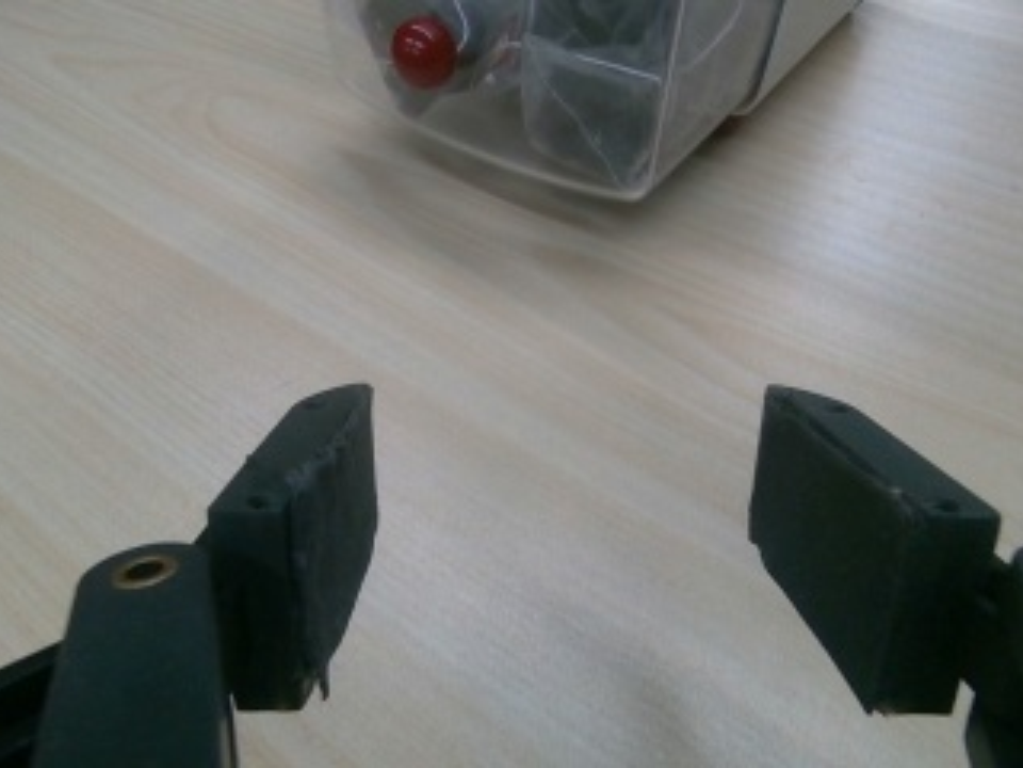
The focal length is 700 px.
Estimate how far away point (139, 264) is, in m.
0.215
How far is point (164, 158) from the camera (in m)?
0.249
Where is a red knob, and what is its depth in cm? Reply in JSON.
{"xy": [420, 49], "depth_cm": 17.3}
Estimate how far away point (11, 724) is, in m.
0.061
